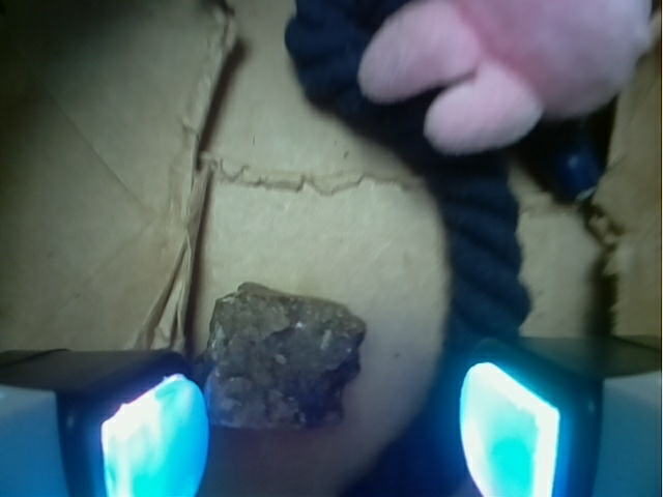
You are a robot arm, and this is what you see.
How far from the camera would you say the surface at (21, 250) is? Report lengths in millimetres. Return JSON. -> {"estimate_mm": 90}
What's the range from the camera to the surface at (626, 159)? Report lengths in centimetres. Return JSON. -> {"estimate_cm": 8.0}
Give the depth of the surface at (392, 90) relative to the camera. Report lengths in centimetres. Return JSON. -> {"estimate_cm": 6.5}
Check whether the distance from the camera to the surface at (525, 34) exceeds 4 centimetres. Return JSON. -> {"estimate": true}
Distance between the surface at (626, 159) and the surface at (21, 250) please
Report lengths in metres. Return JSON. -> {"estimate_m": 0.164}
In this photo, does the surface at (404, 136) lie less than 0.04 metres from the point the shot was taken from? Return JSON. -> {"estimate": false}
